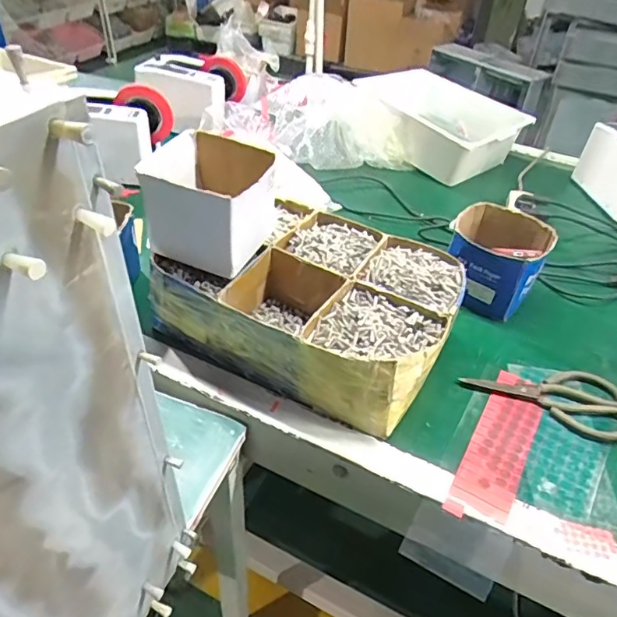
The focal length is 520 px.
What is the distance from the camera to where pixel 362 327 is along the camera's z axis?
2.028 feet

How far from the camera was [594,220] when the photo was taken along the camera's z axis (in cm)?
105.3

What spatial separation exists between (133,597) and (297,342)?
0.29 meters

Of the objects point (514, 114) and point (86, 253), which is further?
point (514, 114)

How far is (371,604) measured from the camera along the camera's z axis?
1035 millimetres

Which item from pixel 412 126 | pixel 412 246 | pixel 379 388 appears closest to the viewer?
pixel 379 388

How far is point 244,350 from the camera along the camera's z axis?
0.66 meters

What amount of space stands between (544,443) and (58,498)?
1.845 feet

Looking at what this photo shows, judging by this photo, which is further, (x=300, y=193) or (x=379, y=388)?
(x=300, y=193)

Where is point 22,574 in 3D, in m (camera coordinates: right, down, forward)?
(-0.163, 0.152, 0.297)

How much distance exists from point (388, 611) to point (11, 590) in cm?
91.5

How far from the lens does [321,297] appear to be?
72.7 centimetres

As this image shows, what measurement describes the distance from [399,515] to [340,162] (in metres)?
0.80

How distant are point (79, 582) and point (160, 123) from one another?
2.998ft

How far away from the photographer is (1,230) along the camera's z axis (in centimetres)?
21.4

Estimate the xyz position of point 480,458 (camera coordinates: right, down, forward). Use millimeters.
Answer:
(206, 180, 625)

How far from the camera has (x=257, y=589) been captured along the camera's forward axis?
1132mm

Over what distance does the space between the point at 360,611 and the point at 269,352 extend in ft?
2.29

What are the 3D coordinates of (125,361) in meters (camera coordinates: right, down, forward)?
(-0.114, 0.033, 0.324)

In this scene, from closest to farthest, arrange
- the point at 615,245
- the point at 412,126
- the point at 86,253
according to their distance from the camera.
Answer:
1. the point at 86,253
2. the point at 615,245
3. the point at 412,126

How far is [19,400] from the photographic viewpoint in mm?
252

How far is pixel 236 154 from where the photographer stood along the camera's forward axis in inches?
27.05

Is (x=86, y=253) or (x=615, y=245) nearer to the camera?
(x=86, y=253)
